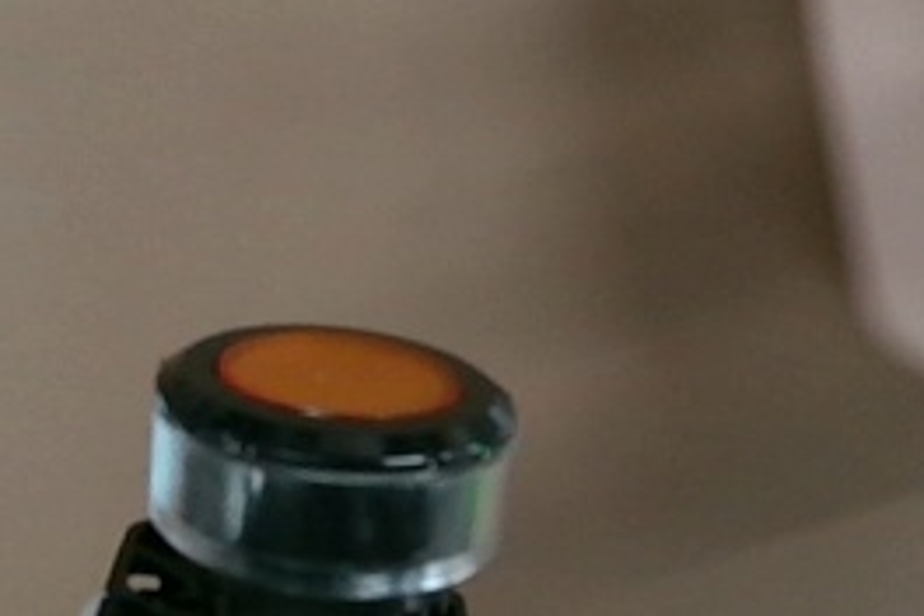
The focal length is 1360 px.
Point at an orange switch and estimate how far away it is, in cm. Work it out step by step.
Position in the image: (316, 463)
Edges: (152, 447), (504, 479)
Size in the image = √((504 - 152)² + (479 - 447)²) = 353 px
True size ≈ 3.0 cm
Distance from the camera = focal length × true size / size in the image = 1360 × 3.0 / 353 = 11.6 cm
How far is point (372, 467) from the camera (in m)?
0.11
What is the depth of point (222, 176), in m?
0.46
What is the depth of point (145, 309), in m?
0.46
